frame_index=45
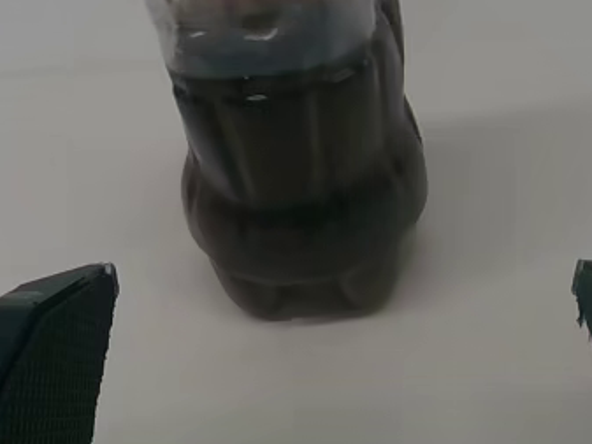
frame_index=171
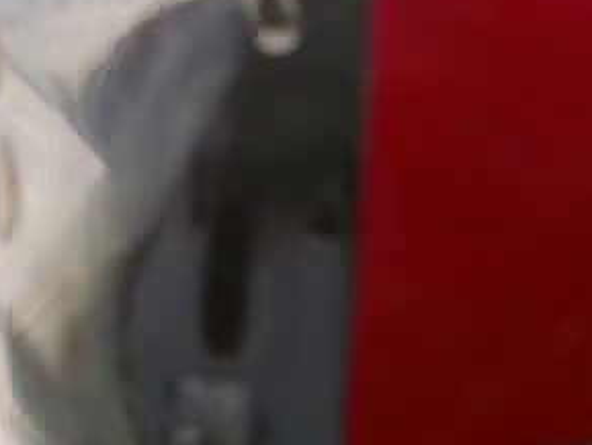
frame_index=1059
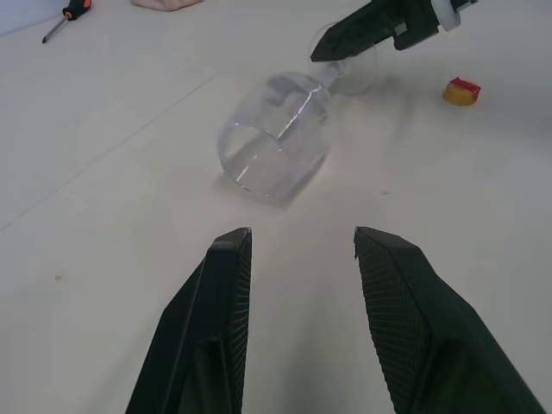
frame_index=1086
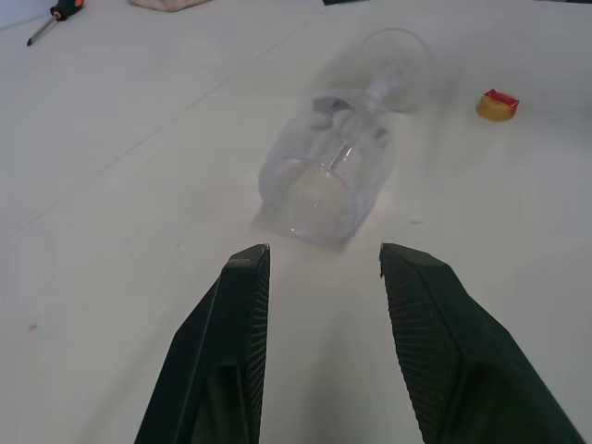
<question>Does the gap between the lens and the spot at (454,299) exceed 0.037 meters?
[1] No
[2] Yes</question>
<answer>[2]</answer>
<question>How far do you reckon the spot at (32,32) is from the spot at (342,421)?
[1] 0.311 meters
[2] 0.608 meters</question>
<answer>[2]</answer>
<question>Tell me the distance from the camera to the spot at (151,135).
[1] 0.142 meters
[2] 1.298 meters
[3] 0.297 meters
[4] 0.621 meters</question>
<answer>[3]</answer>
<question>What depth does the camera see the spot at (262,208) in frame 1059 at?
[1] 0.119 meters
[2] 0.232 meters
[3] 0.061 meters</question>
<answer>[2]</answer>
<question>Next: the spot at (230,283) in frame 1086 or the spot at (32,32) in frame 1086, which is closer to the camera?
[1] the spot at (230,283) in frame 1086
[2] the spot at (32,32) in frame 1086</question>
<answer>[1]</answer>
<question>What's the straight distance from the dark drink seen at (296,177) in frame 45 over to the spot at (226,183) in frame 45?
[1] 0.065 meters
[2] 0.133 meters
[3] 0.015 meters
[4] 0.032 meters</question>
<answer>[3]</answer>
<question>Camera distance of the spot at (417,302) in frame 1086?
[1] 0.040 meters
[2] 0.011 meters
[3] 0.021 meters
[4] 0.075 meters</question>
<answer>[4]</answer>
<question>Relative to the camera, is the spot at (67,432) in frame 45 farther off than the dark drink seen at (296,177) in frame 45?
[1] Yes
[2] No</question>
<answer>[2]</answer>
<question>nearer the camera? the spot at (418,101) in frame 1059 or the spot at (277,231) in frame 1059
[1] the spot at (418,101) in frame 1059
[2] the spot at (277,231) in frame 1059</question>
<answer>[2]</answer>
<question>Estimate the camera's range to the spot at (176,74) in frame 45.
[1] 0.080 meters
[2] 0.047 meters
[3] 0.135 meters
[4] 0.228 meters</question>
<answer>[3]</answer>
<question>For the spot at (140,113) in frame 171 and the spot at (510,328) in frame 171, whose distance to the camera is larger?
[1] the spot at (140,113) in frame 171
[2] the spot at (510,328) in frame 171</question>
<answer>[1]</answer>
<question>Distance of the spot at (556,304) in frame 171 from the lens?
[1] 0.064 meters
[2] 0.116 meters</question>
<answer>[2]</answer>
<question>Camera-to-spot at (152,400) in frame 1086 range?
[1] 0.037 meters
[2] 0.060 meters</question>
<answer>[2]</answer>
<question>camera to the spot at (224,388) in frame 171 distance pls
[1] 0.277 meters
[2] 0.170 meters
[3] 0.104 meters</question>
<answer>[3]</answer>
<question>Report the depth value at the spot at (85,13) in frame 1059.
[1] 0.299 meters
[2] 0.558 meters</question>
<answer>[2]</answer>
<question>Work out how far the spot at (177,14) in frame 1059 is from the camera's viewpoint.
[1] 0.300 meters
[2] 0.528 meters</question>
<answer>[2]</answer>
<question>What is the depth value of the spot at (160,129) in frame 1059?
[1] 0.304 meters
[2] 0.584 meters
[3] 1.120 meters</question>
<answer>[1]</answer>
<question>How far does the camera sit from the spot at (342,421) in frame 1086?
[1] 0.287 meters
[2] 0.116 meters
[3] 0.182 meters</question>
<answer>[2]</answer>
